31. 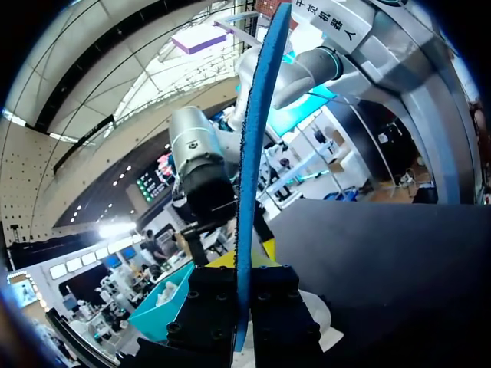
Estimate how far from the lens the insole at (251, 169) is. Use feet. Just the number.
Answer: 0.2
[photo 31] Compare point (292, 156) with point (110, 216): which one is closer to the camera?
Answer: point (292, 156)
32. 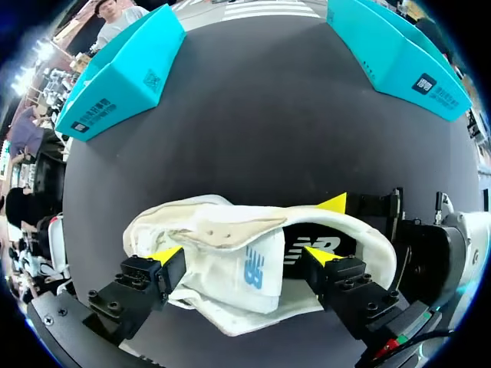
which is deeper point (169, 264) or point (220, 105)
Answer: point (220, 105)
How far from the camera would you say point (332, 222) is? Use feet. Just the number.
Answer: 0.3
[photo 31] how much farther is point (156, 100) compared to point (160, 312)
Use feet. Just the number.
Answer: 14.7
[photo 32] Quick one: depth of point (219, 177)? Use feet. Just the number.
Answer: 0.7
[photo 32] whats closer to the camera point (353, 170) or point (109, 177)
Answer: point (353, 170)
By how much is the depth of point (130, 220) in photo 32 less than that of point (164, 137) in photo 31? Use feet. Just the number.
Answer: 17.9
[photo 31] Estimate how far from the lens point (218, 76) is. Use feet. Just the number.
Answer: 16.6
